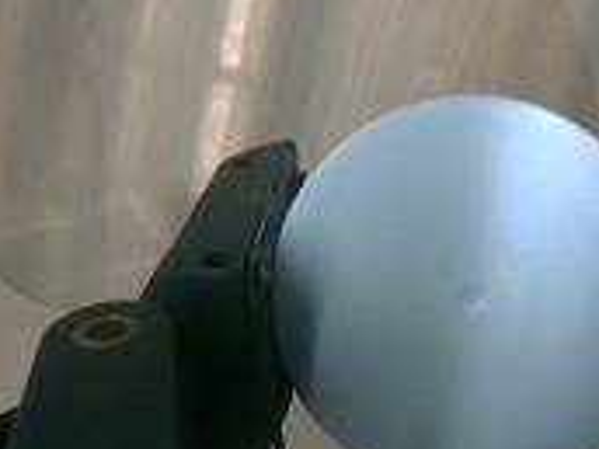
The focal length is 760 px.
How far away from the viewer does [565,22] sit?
158mm

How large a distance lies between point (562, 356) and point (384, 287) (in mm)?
22

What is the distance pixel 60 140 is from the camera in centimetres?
19.1

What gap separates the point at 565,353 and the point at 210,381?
39mm

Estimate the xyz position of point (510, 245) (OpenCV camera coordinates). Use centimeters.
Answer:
(2.4, 0.2, 8.3)

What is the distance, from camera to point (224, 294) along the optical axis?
0.261ft

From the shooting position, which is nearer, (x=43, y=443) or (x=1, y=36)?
(x=43, y=443)

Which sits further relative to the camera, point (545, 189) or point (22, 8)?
point (22, 8)

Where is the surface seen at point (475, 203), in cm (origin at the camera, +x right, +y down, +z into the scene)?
(2.0, -0.2, 8.4)

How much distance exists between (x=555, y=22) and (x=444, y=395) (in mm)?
105

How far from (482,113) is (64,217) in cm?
13.3

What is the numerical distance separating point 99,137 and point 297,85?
0.050 meters

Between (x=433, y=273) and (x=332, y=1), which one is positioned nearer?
(x=433, y=273)

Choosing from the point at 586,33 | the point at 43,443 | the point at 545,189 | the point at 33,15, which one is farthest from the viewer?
the point at 33,15

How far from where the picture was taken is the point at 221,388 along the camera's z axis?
0.082 m

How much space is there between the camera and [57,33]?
188 millimetres

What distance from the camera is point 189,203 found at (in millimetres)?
184

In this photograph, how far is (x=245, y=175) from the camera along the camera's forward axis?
103mm

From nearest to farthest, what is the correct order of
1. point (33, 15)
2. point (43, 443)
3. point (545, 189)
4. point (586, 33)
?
point (43, 443)
point (545, 189)
point (586, 33)
point (33, 15)

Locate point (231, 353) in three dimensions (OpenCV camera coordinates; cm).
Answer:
(-0.7, 1.3, 8.1)

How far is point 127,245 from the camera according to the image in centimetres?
18.9

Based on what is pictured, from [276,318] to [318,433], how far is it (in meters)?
0.101

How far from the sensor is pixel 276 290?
88 millimetres
